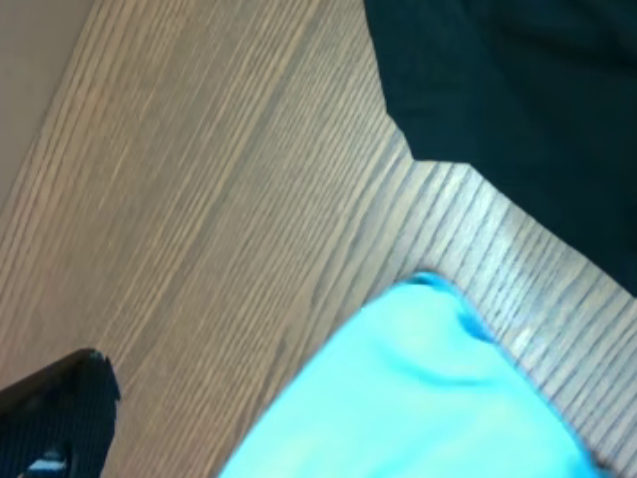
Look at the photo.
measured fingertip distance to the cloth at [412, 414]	26.8 cm
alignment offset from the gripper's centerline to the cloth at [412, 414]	1.5 cm right, 20.0 cm down
